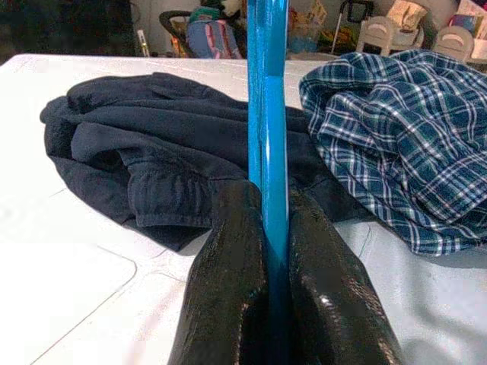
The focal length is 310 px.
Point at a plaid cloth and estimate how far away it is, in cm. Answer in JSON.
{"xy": [398, 122], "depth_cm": 21.2}
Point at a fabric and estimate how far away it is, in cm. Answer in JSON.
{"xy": [146, 147], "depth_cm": 21.4}
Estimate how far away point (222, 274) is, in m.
0.060
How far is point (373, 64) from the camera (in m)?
0.237
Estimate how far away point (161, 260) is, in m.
0.199
